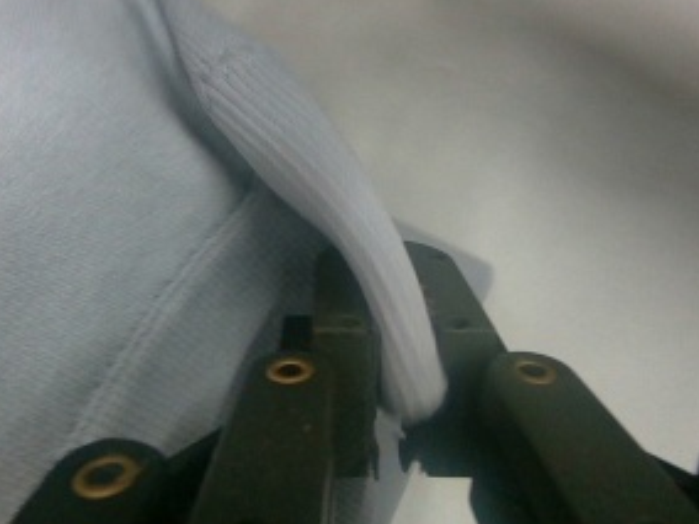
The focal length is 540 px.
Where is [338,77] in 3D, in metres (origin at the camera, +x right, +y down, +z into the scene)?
(-0.003, -0.054, 0.157)

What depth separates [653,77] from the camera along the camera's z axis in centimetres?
17.4

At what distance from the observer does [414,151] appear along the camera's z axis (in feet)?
0.499

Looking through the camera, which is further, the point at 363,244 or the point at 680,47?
the point at 680,47

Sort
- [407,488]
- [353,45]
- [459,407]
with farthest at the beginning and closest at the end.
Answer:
[353,45] > [407,488] > [459,407]

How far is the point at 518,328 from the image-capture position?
0.137 m

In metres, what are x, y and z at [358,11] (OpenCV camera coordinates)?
(0.003, -0.078, 0.168)

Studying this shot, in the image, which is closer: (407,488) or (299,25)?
(407,488)

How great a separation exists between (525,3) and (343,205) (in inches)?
5.16

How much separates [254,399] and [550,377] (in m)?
0.039

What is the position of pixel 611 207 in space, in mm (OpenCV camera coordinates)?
(74, -15, 154)

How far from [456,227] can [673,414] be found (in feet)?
0.232

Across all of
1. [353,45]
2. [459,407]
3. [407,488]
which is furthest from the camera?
[353,45]

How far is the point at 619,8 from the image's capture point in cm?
18.4

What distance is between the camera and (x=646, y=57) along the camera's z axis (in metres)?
0.177

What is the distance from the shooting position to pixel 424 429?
0.271ft

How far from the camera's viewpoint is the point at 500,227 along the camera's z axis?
14.7cm

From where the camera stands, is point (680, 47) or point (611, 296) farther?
point (680, 47)

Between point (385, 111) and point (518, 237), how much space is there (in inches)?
2.04

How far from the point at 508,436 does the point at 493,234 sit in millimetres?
88

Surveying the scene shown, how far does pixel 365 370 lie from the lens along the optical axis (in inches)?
3.18

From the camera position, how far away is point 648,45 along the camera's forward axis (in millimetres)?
179
